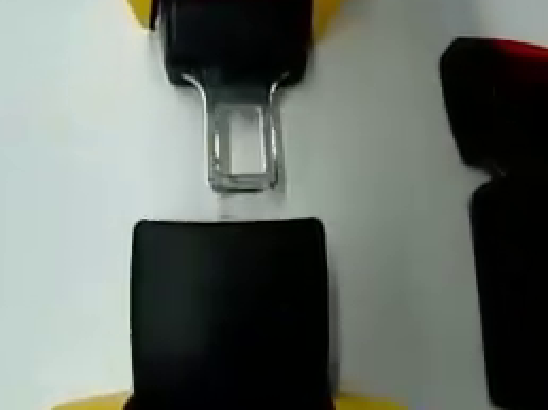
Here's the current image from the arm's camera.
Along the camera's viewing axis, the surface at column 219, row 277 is 10.9 centimetres out.
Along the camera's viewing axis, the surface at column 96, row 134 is 14.6 centimetres out.
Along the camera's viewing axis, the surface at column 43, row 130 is 14.5 centimetres out.
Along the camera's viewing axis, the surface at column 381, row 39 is 16.8 centimetres out.
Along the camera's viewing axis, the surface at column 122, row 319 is 13.0 centimetres out.
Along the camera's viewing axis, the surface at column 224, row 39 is 14.0 centimetres out.
